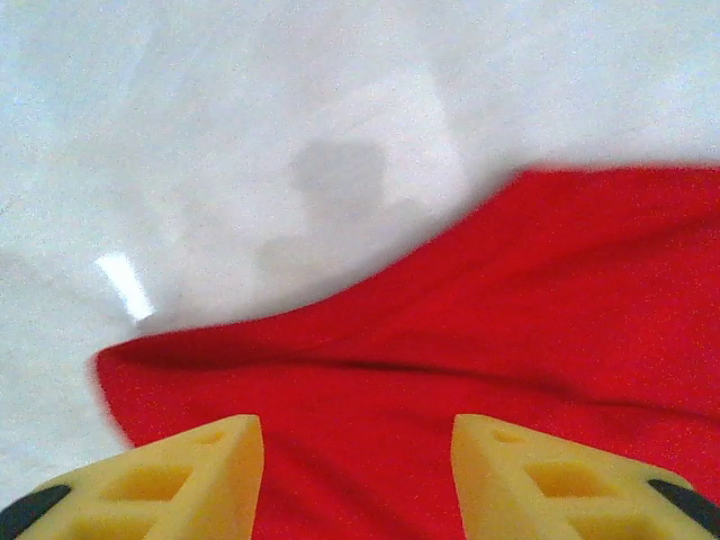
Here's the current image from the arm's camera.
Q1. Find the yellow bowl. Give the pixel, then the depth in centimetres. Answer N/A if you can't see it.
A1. N/A

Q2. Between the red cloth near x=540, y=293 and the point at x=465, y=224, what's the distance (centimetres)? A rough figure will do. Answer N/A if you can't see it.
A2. about 4 cm

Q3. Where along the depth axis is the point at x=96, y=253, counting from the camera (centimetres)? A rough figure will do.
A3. about 14 cm

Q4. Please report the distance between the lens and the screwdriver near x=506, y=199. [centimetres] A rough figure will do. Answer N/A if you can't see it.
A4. N/A

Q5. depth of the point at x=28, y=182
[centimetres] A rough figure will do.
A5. about 14 cm

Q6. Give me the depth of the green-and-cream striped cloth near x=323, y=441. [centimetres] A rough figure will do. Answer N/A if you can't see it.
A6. N/A

